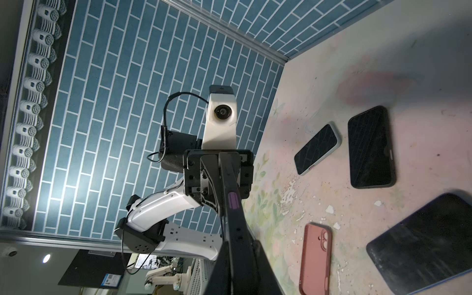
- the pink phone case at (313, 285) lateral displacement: 0.166 meters to the right.
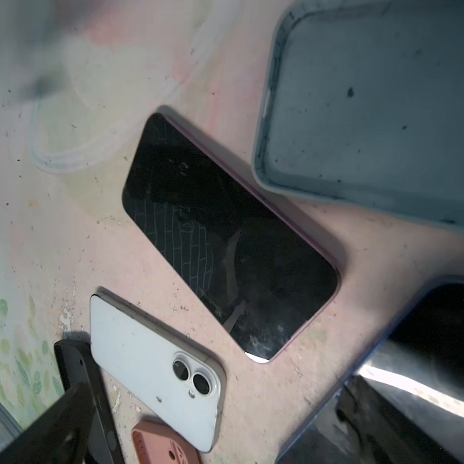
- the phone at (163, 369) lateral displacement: 0.038 meters to the left.
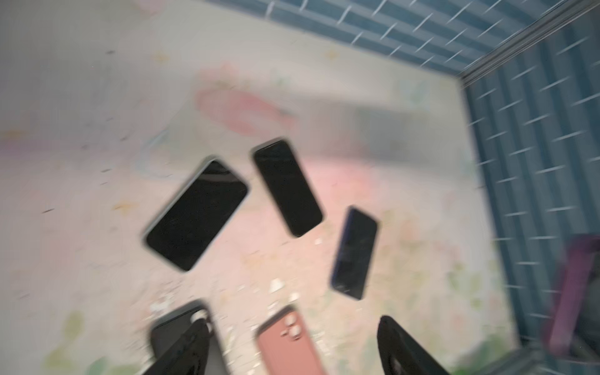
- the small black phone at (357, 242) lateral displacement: 0.124 meters to the right.
